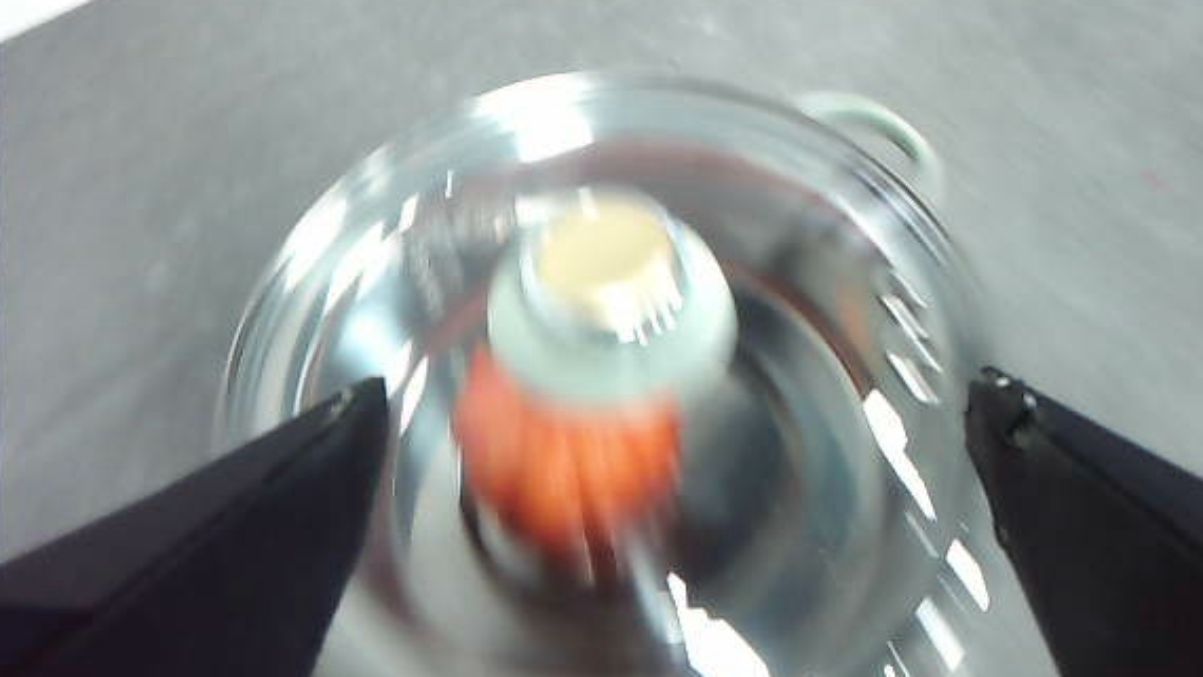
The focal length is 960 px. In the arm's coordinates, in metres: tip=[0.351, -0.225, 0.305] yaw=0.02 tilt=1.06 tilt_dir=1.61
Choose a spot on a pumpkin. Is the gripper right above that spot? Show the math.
Pumpkin: pixel (568, 452)
Going straight down, the gripper lands: below the image
Gap right in the image ≈ -0.041 m
Gap up in the image ≈ 0.073 m
Image right, in the arm's axes = (cos(yaw), sin(yaw)) = (cos(0.02), sin(0.02)) = (1.000, 0.020)
Image up, in the arm's axes = (-sin(yaw), cos(yaw)) = (-0.020, 1.000)
Move = gap right · image right + gap up · image up = -0.041 · (1.000, 0.020) + 0.073 · (-0.020, 1.000) = (-0.042, 0.072) m
Target = tip + move = (0.351, -0.225) + (-0.042, 0.072) = (0.309, -0.153) m
Distance to move = √((-0.042)² + 0.072²) = 0.083 m
Lined up (within 0.02 m)? 0.083 ≥ 0.02, so no
